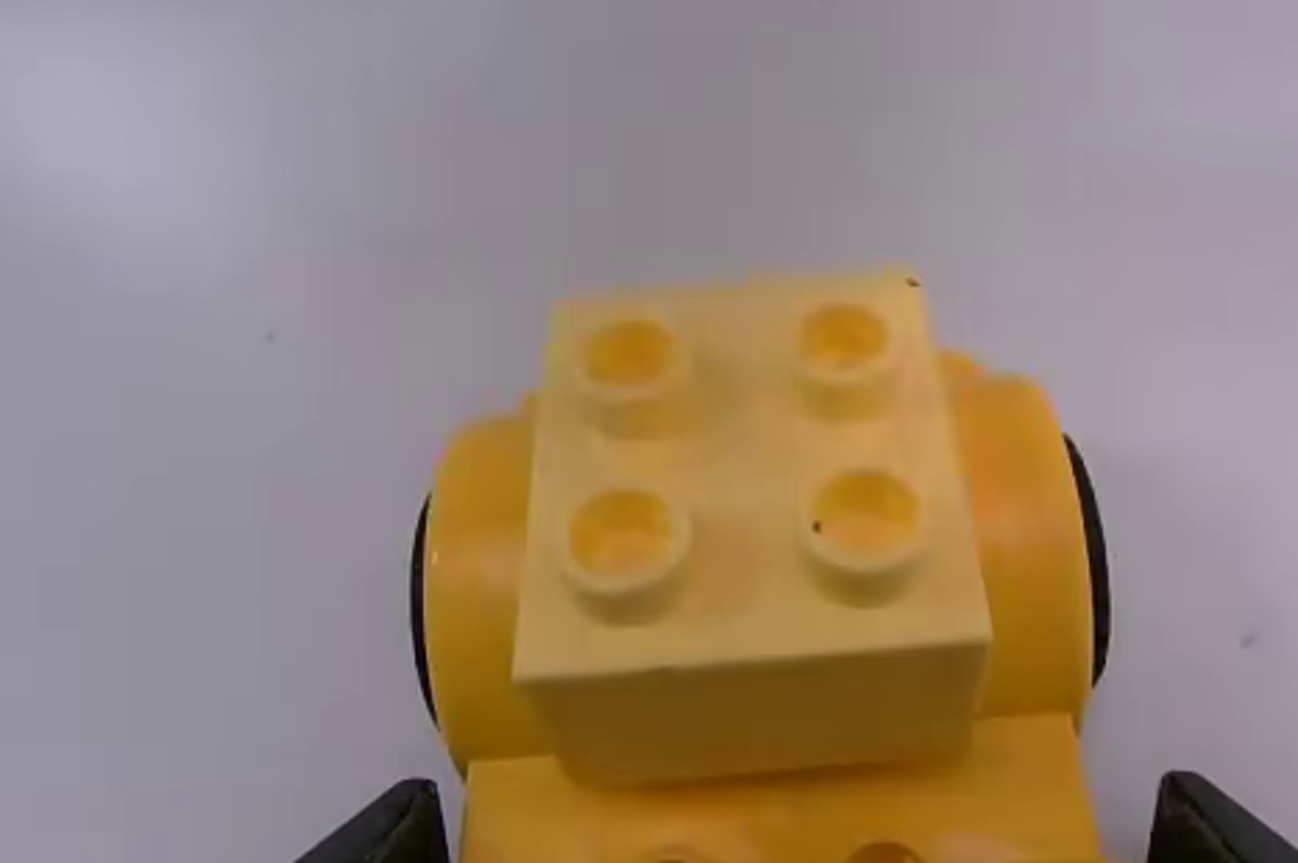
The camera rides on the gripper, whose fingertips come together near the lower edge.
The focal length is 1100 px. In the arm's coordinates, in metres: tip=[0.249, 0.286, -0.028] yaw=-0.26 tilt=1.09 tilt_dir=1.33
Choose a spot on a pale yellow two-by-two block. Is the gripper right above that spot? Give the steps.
Pale yellow two-by-two block: at (750, 488)
Spot straight below the gripper: (805, 844)
Offset right in the picture ≈ -0.004 m
Offset up in the picture ≈ 0.018 m
Picture right, in the arm's axes = (cos(yaw), sin(yaw)) = (cos(-0.26), sin(-0.26)) = (0.966, -0.257)
Picture up, in the arm's axes = (-sin(yaw), cos(yaw)) = (0.257, 0.966)
Move = offset right · picture right + offset up · picture up = -0.004 · (0.966, -0.257) + 0.018 · (0.257, 0.966) = (0.001, 0.018) m
Goal = tip + move = (0.249, 0.286) + (0.001, 0.018) = (0.250, 0.304) m
Length of the move = √(0.001² + 0.018²) = 0.018 m
Lined up (within 0.02 m)? 0.018 < 0.02, so yes
